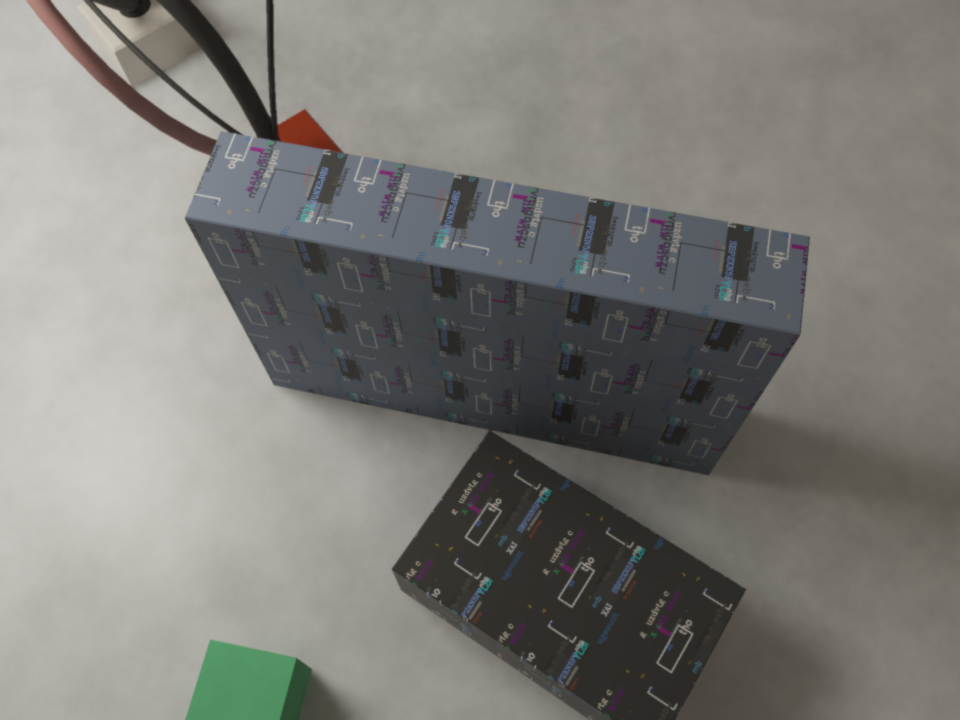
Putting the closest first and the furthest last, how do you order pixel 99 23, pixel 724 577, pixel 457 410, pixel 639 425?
pixel 724 577, pixel 639 425, pixel 457 410, pixel 99 23

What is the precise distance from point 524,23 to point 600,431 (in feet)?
1.236

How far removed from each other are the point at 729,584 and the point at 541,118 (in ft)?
1.279

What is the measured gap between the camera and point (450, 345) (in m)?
0.526

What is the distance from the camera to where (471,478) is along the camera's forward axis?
55.4 cm

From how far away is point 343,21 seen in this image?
0.787m

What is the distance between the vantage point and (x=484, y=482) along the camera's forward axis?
21.79 inches

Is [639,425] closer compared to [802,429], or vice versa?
[639,425]

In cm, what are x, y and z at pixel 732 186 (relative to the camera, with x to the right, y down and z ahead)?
(18.9, -13.0, 71.2)

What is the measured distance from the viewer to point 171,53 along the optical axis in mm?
758

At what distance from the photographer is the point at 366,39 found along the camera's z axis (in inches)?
30.63

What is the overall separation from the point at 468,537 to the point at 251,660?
137mm

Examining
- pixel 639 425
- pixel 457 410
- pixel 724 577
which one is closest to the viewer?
pixel 724 577

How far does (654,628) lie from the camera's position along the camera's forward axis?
517mm

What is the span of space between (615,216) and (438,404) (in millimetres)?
204

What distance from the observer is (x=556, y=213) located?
459 millimetres

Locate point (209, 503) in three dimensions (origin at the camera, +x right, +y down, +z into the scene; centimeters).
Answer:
(-17.5, 9.3, 61.5)

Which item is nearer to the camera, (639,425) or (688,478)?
(639,425)

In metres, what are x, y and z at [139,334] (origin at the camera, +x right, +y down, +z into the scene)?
(-0.239, -0.018, 0.667)

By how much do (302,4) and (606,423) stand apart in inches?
18.11

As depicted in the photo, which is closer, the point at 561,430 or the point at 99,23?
the point at 561,430

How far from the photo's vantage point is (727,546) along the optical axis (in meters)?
0.598

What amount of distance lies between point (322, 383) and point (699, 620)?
27.7 centimetres
